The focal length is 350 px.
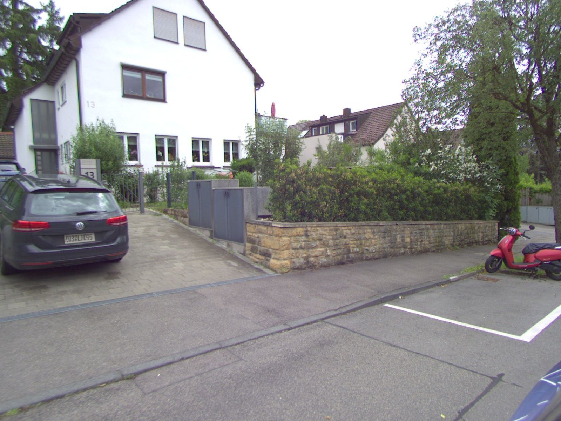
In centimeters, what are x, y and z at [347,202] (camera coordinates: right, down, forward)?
(168, -19, 870)

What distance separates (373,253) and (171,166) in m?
11.4

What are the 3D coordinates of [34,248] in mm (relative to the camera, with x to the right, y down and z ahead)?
(-3466, 521, 4838)

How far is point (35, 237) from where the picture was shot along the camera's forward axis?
4.79 m

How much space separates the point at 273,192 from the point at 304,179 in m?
0.77

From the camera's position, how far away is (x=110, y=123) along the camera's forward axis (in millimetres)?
14870

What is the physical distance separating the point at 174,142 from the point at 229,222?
10527 millimetres

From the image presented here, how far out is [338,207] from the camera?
8607mm

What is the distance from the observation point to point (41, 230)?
4845mm

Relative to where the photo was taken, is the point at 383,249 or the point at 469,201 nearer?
the point at 383,249

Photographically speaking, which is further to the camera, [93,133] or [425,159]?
[425,159]

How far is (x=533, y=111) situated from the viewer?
31.3 feet

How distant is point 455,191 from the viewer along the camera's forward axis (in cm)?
1215

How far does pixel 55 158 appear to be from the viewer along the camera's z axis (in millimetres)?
19449

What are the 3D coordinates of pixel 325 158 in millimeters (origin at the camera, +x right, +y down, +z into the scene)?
(2702, -3011, 20887)

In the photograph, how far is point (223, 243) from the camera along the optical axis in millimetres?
8388

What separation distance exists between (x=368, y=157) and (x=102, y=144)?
12.3 metres

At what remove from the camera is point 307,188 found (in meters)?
7.58

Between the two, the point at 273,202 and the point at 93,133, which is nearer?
the point at 273,202

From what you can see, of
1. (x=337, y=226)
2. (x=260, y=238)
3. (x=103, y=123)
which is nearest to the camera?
(x=260, y=238)

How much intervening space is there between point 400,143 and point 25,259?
50.8 feet

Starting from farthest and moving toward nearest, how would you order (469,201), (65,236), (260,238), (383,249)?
(469,201), (383,249), (260,238), (65,236)

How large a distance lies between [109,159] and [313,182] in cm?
803
